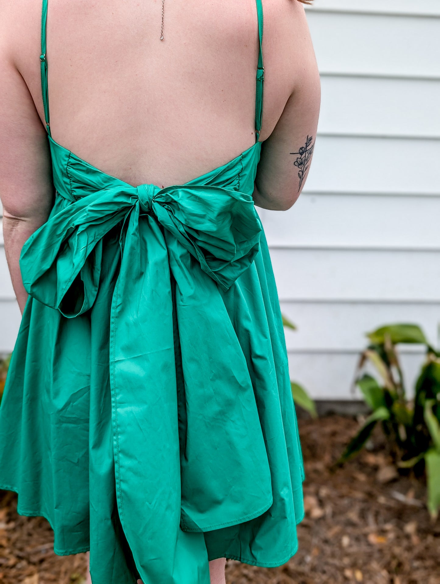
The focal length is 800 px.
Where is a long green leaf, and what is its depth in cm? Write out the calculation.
Pixel: (364, 433)
Edges: (338, 463), (385, 407)
Apparent span = √((385 − 338)² + (463 − 407)²) = 73 px
Actual span ≈ 14.9 cm
Depth = focal length × actual span ÷ apparent span = 800 × 14.9 ÷ 73 = 163.3 cm
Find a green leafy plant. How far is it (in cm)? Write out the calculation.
Pixel: (401, 410)
Edges: (385, 326), (433, 517)
Apparent span = √((433 − 385)² + (517 − 326)²) = 197 px
Actual span ≈ 41.3 cm
Depth = focal length × actual span ÷ apparent span = 800 × 41.3 ÷ 197 = 167.7 cm
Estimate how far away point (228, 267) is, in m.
0.941
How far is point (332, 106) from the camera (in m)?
1.690
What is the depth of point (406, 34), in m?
1.652
